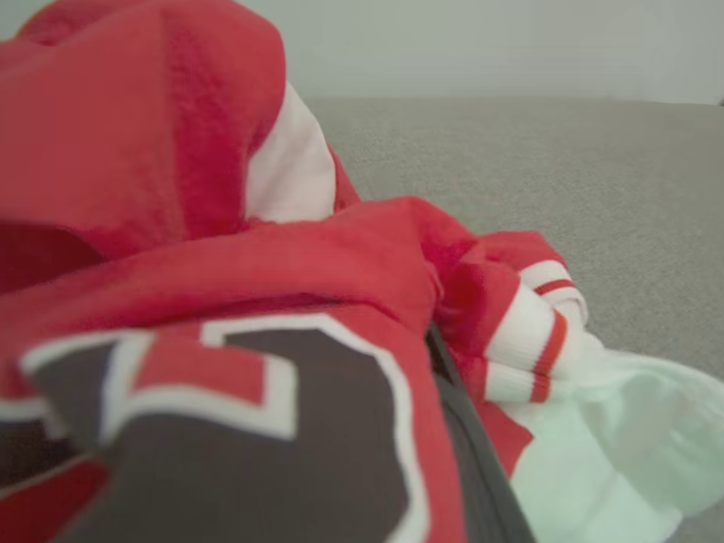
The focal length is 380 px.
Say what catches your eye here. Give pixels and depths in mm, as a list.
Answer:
- seat (674,189): 219 mm

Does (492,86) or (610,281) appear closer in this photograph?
(610,281)

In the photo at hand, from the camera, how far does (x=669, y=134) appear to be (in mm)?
284

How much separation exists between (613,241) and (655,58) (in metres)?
0.511

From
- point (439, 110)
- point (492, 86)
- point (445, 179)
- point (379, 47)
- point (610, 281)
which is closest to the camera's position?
point (610, 281)

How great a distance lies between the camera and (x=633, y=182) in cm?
21.8

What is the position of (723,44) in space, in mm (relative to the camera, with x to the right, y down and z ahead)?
(535, -341, 510)

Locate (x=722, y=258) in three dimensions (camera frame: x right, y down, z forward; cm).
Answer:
(19.4, -0.8, 18.1)

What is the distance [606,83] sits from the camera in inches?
20.09

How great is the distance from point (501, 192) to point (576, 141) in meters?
0.099

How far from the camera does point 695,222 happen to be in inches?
7.84

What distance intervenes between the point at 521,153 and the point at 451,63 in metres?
0.261

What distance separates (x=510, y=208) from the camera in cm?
18.5

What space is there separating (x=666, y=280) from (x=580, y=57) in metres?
0.432

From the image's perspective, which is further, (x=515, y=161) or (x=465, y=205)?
(x=515, y=161)

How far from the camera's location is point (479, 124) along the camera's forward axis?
240 mm

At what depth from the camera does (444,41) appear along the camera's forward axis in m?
0.407

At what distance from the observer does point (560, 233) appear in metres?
0.177
